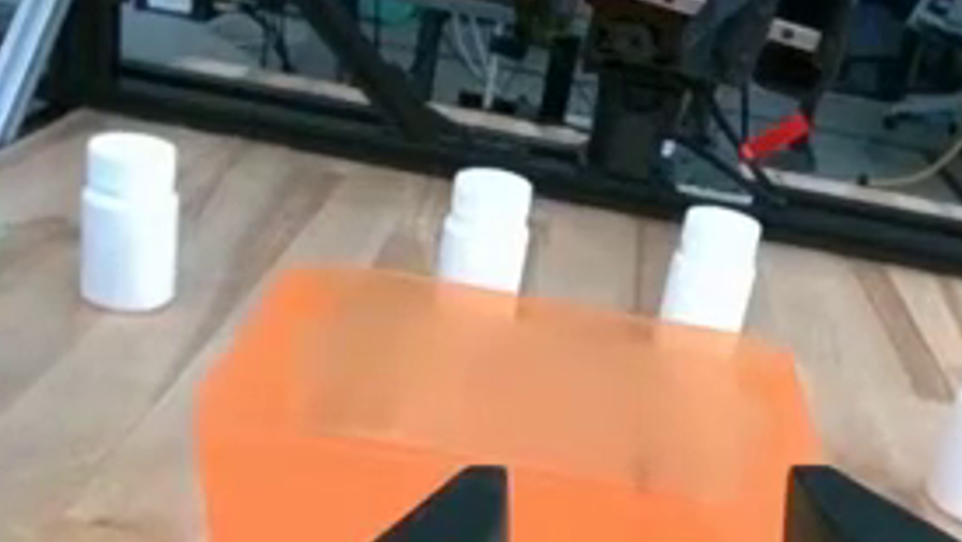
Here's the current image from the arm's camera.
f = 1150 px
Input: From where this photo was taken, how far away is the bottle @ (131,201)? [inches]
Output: 19.1 in
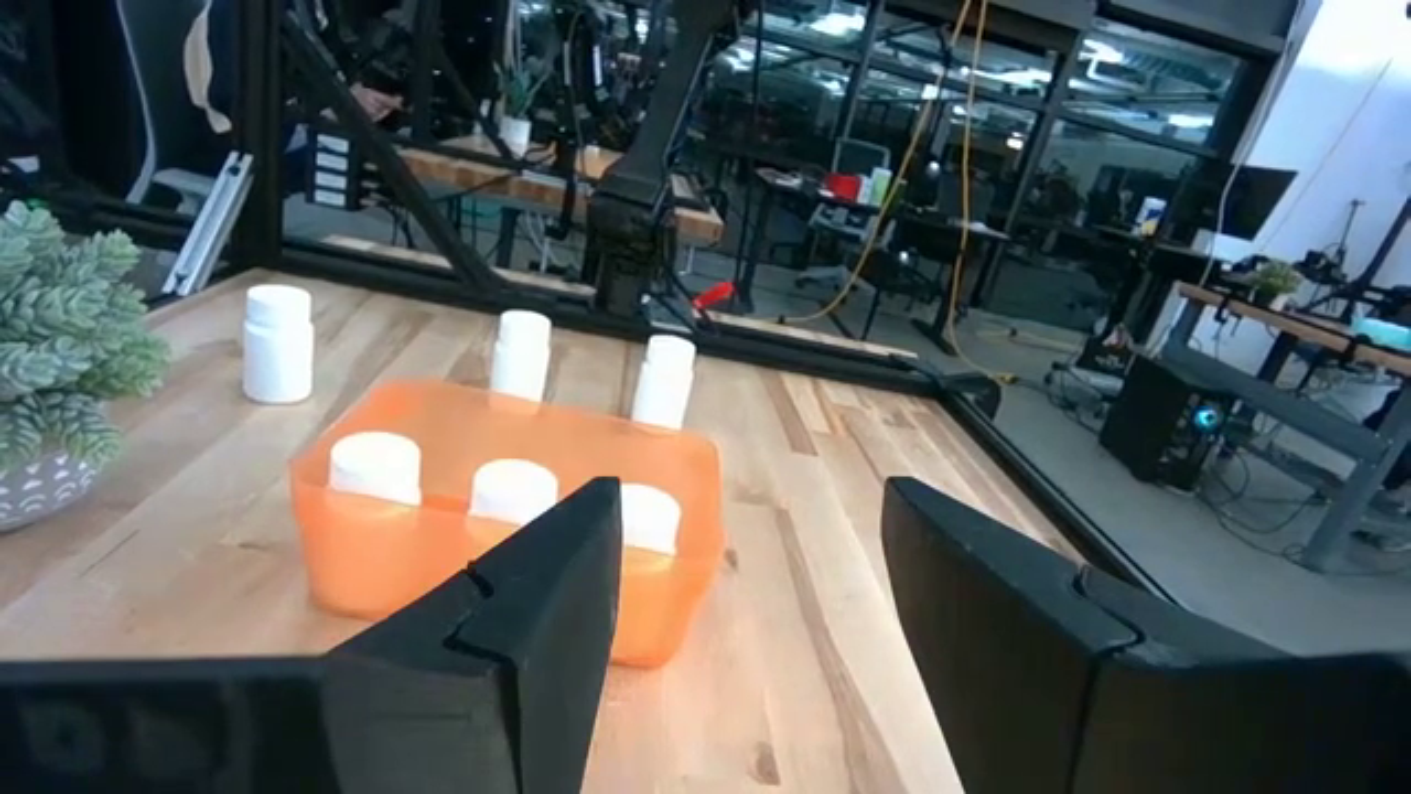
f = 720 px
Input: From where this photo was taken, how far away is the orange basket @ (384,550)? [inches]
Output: 11.6 in
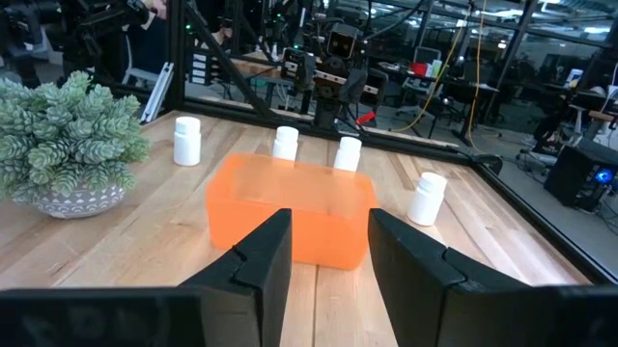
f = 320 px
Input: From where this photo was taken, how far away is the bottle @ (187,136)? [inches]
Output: 19.1 in
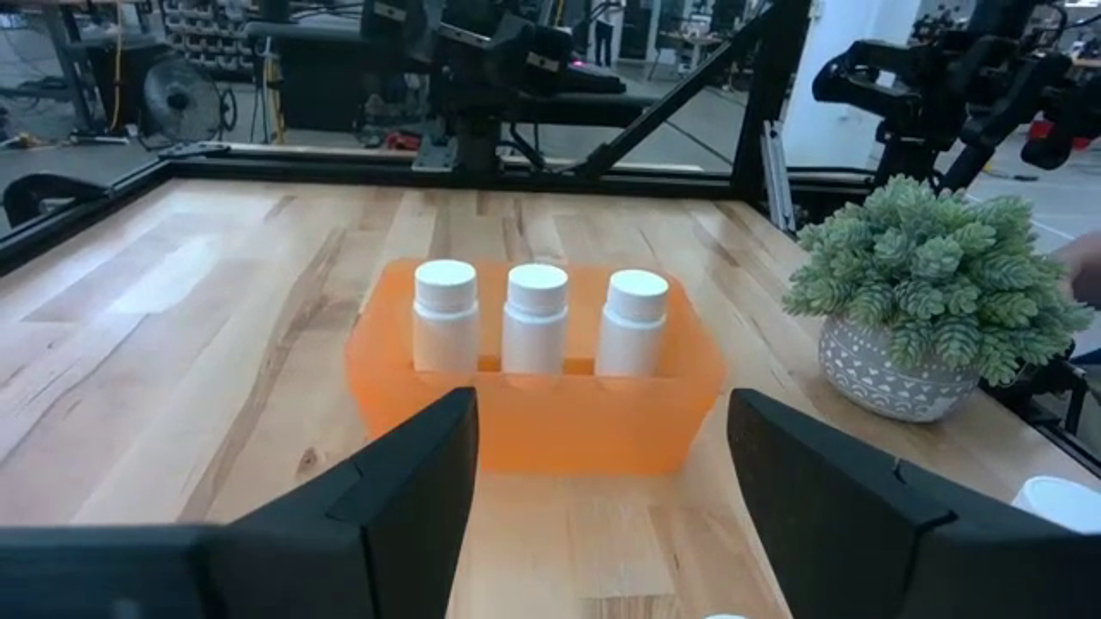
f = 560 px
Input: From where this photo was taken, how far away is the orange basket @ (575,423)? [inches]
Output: 10.6 in
